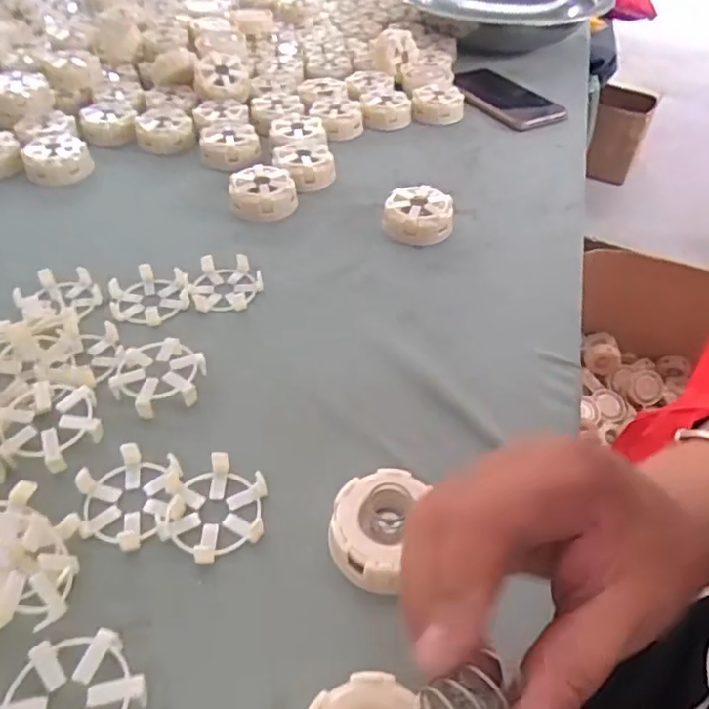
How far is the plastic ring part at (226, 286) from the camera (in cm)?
47.6
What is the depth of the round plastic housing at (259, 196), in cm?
56.7
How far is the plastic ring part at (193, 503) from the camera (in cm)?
32.9
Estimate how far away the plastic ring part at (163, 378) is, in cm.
39.9
